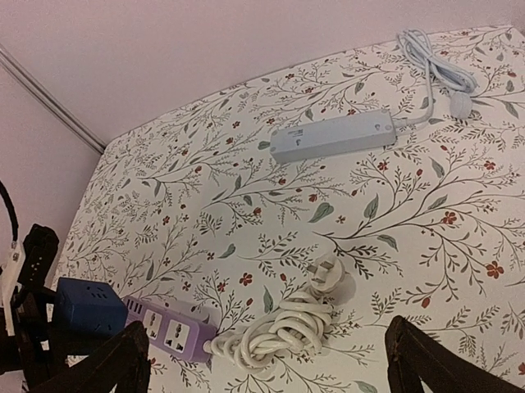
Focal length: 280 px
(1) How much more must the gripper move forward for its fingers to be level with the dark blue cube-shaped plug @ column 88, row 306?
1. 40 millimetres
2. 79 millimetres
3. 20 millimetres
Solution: 2.
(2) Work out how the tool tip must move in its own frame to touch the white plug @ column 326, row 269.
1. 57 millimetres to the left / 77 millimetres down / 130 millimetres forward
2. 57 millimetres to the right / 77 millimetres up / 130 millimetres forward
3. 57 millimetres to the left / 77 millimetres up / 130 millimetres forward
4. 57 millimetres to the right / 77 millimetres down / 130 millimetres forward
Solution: 4.
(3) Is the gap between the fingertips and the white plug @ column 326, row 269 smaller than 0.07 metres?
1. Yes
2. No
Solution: 2.
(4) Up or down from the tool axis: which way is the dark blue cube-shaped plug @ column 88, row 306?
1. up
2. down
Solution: 2.
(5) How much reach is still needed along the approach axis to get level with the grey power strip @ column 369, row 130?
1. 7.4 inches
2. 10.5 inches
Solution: 2.
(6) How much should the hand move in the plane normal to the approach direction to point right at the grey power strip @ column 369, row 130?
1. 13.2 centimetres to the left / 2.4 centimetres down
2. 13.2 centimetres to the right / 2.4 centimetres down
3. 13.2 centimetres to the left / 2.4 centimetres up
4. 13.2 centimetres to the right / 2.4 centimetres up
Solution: 4.
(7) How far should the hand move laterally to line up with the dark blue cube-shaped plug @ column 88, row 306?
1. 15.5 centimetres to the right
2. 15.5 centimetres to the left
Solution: 2.
